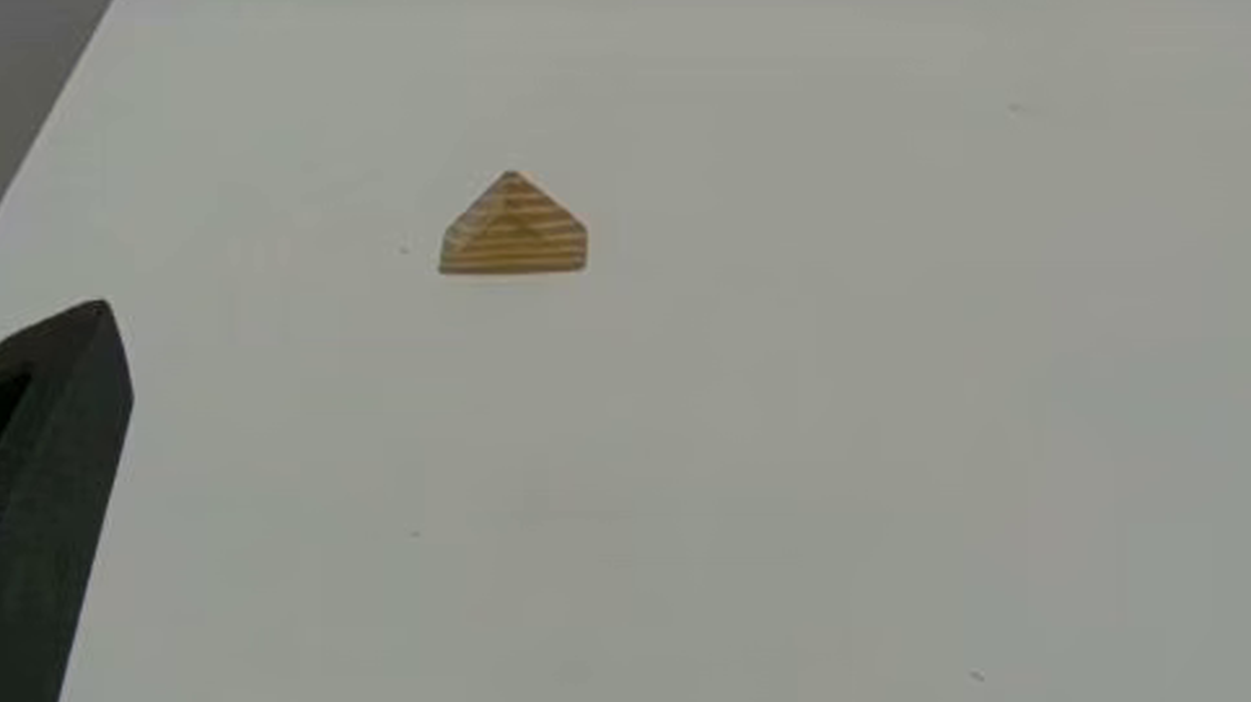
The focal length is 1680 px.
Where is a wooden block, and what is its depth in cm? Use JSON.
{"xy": [511, 239], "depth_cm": 55.7}
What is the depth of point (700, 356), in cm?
51.0
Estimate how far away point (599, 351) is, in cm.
51.3
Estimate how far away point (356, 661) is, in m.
0.422
